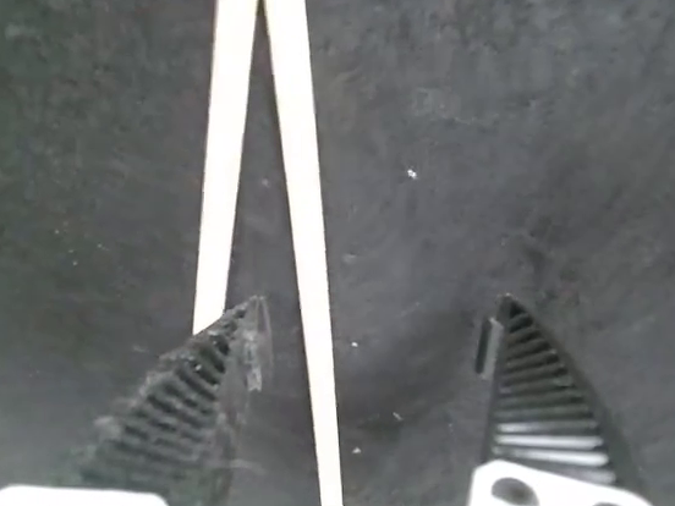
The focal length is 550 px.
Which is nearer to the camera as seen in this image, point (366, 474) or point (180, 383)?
point (180, 383)

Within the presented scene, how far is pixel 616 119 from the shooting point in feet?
0.37

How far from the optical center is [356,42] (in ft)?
0.34

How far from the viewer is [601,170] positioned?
118mm

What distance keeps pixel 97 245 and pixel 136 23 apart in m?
0.05

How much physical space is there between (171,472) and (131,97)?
0.07 m

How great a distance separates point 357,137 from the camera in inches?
4.41

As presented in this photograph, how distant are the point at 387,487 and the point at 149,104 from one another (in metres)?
0.12

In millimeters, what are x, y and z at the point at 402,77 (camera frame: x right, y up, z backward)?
(13, 34, -107)

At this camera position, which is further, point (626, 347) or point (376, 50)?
point (626, 347)

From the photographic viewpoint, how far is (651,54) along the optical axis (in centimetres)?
10.8

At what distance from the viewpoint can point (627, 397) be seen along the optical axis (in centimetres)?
14.4

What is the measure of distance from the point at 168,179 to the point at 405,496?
4.25 inches

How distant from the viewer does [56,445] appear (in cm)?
14.1

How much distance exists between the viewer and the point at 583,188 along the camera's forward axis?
0.391 ft

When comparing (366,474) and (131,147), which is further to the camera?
(366,474)

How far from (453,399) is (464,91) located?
3.03 inches

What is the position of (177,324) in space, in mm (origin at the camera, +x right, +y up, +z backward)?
(-37, -17, -128)

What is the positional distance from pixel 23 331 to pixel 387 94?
0.318 ft

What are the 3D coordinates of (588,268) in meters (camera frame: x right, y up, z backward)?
(0.058, -0.003, -0.127)

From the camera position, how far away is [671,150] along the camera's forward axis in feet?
0.38
